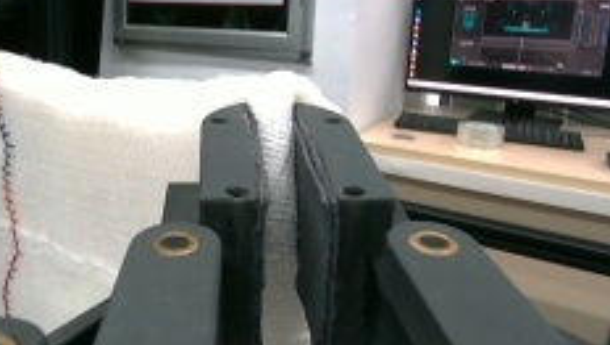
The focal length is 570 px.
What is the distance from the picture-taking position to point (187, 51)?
1.53m

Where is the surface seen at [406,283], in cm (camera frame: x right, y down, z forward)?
(1.1, 1.2, 6.8)

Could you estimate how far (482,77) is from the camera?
5.359 feet

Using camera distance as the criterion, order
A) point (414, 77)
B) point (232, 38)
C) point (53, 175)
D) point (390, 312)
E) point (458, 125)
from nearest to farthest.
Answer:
point (390, 312)
point (53, 175)
point (232, 38)
point (458, 125)
point (414, 77)

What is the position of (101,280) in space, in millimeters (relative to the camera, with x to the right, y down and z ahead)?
(-54, 29, 150)

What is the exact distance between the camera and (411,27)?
5.541 ft

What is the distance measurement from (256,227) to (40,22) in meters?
1.44

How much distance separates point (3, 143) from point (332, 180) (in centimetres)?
11.4

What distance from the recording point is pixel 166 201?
88mm

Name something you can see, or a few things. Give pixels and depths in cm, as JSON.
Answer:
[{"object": "towel", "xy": [101, 183], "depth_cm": 13.9}]

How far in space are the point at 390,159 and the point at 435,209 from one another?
31.7 cm

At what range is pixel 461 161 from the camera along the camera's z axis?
1.30m

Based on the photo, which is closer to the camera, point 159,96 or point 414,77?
point 159,96

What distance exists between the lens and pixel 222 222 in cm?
7.8

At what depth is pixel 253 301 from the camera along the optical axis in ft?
0.27

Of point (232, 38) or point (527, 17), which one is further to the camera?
point (527, 17)

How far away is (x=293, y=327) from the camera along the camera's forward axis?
10.2 cm

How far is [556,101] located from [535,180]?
43.5 cm
